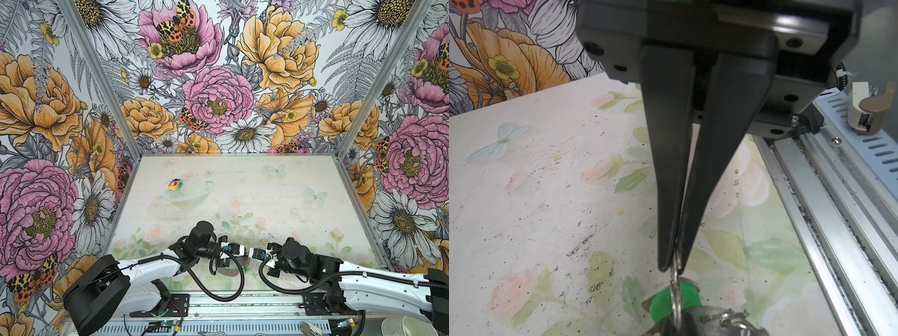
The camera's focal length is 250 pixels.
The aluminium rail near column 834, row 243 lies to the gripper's right.
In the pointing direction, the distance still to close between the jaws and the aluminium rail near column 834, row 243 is one hundred seven millimetres.
